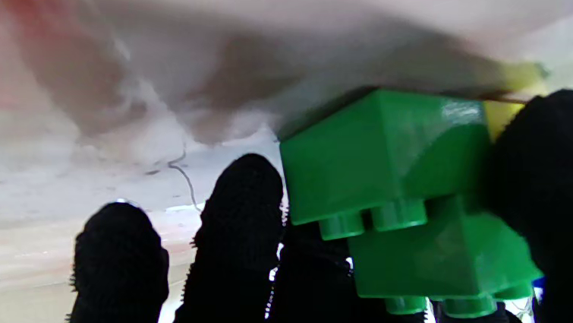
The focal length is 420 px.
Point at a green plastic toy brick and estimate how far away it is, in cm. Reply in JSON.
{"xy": [381, 165], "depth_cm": 7.2}
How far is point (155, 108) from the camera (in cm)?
6.6
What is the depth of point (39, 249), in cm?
18.3
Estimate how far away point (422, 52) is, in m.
0.064
